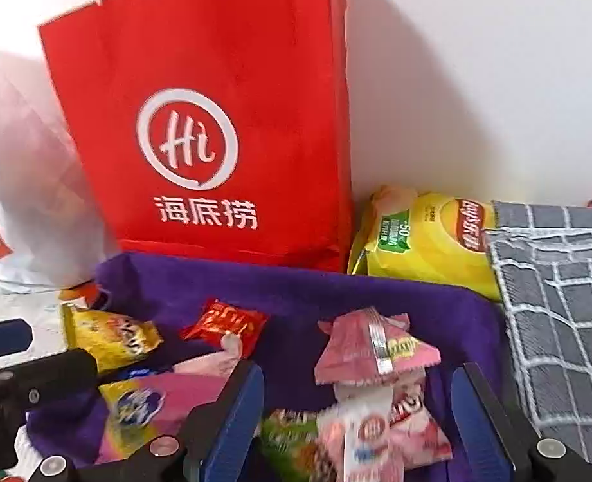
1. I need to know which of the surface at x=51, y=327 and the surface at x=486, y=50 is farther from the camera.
The surface at x=51, y=327
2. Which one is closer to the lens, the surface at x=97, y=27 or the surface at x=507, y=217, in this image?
The surface at x=97, y=27
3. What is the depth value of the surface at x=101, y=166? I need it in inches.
12 in
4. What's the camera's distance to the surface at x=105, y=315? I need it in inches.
11 in
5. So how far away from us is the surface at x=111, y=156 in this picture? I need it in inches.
12 in
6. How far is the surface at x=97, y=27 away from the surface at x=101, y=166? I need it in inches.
5 in
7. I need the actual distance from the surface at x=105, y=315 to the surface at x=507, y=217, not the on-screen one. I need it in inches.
14 in
